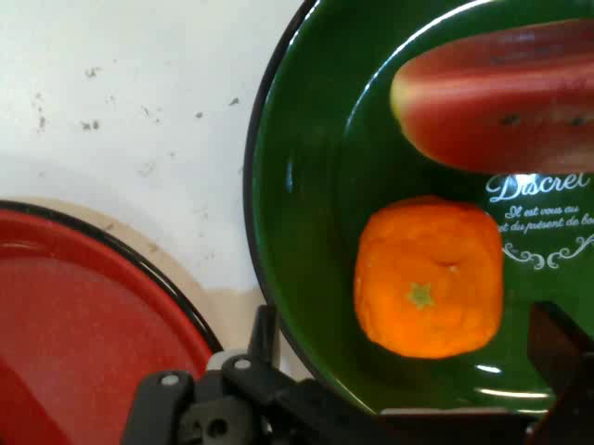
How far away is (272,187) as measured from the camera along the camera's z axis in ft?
0.732

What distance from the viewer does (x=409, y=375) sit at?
244mm

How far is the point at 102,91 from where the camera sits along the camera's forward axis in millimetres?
266

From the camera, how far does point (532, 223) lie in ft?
0.758

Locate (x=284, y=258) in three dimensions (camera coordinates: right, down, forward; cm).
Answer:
(-0.5, 1.5, 22.8)

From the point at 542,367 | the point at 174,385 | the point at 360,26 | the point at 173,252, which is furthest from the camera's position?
the point at 173,252

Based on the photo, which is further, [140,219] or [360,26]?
[140,219]

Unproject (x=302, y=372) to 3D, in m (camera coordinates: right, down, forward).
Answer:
(0.002, 0.070, 0.260)

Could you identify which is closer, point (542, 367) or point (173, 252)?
point (542, 367)

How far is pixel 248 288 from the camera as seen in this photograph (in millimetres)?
261

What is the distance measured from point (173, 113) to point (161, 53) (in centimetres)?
2.8

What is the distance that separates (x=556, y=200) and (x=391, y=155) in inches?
2.68

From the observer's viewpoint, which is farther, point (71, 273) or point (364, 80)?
point (71, 273)

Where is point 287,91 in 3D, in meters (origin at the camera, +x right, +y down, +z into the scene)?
(-0.004, -0.050, 0.214)

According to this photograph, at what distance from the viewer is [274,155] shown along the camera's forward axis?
8.67 inches

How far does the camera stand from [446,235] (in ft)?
0.651

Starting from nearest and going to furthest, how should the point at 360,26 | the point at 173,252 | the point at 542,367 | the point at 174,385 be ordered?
the point at 174,385 → the point at 542,367 → the point at 360,26 → the point at 173,252

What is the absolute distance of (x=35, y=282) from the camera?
0.275 meters

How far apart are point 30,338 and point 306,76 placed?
0.622ft

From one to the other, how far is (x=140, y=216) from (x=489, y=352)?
0.169m

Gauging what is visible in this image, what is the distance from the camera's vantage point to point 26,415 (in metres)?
0.288

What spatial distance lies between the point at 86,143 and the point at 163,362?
11.1 cm

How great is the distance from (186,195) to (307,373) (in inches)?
3.94
